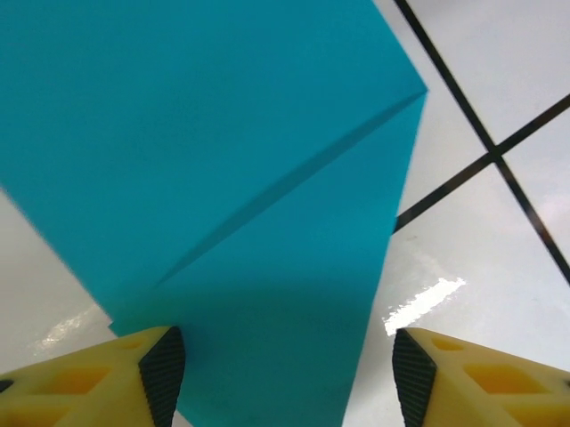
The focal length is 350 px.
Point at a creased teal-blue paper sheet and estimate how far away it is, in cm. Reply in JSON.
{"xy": [207, 153], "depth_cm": 10.5}
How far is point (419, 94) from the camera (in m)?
0.114
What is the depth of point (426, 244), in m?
0.117
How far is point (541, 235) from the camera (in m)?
0.121
